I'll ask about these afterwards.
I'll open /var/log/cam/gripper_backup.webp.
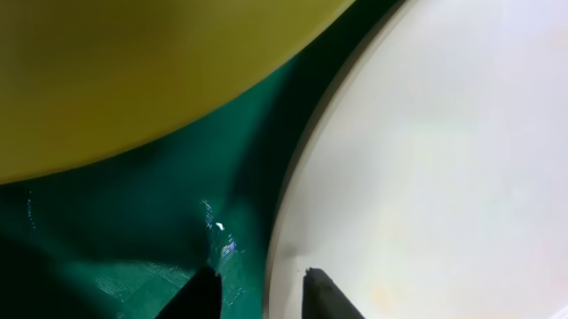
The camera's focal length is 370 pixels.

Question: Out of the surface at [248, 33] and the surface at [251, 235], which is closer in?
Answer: The surface at [248, 33].

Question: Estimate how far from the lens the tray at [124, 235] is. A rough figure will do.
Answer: 9 cm.

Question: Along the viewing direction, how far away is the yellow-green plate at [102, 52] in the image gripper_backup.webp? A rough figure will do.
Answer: 7 cm.

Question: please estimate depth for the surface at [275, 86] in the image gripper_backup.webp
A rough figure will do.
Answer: 9 cm.

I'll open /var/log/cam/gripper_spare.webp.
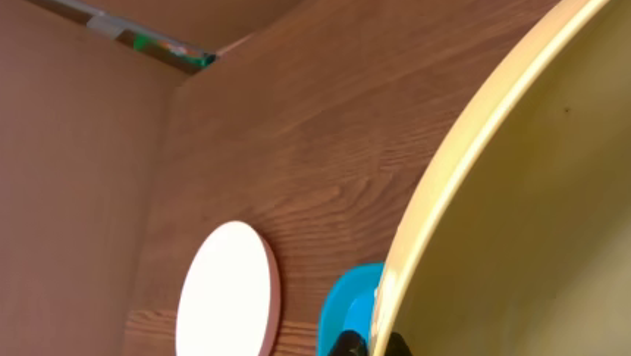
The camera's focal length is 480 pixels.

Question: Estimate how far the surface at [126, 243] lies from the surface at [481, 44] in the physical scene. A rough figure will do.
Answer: 62 cm.

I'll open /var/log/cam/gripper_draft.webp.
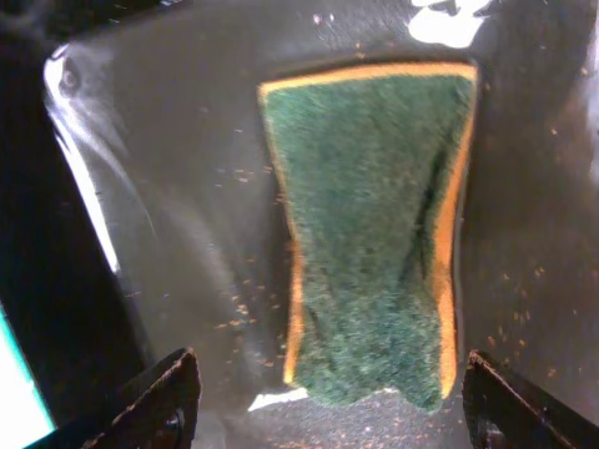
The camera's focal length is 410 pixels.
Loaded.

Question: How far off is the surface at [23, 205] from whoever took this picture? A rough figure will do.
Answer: 13 cm.

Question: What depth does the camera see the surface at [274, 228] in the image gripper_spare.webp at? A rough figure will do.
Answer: 50 cm.

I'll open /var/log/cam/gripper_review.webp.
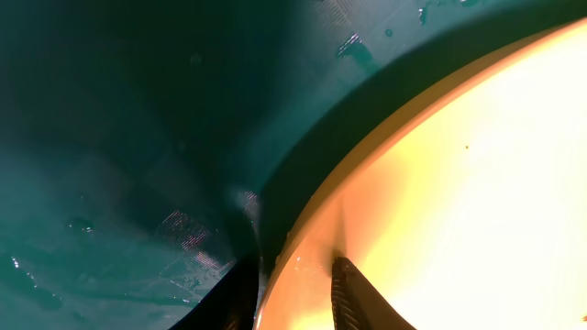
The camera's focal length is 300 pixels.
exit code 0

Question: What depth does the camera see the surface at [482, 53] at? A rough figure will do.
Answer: 7 cm.

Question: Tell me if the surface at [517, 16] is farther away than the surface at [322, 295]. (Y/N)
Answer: N.

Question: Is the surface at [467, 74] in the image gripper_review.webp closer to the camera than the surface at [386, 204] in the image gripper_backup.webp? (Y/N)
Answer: Y.

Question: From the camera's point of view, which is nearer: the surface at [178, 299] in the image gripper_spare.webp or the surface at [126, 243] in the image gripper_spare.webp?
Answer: The surface at [178, 299] in the image gripper_spare.webp.

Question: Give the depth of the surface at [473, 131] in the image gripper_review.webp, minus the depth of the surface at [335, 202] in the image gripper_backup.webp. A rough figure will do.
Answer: -2 cm.

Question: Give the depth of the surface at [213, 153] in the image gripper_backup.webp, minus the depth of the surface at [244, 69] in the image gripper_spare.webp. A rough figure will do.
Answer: -57 cm.

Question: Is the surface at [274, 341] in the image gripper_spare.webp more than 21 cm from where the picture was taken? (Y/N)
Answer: Y.

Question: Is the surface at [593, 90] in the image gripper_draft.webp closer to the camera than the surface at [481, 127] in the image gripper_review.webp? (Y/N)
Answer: N.

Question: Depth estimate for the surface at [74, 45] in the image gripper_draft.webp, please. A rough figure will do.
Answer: 13 cm.

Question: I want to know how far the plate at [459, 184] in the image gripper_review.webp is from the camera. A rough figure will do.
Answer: 9 cm.

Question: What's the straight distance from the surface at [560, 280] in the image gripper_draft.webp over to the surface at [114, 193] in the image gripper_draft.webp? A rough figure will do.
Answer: 15 cm.

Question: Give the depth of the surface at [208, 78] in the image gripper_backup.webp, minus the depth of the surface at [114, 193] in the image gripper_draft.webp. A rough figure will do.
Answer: -7 cm.

